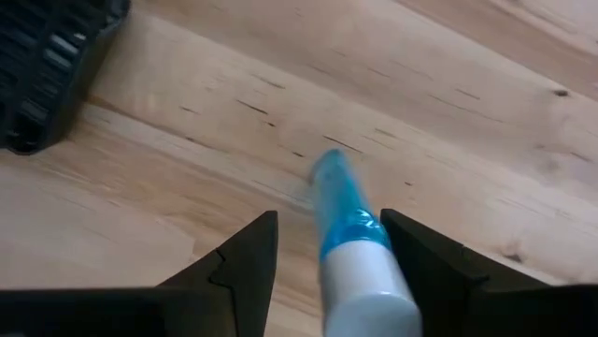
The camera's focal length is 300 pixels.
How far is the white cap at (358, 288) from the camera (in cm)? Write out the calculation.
True size ~ 1.9 cm
Edge pixels: (322, 288), (407, 288)
Size in the image = 407 - 322 = 85 px
Depth = focal length * true size / size in the image = 300 * 1.9 / 85 = 6.7 cm
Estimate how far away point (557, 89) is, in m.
0.139
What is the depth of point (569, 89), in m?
0.139
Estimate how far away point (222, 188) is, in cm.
14.9
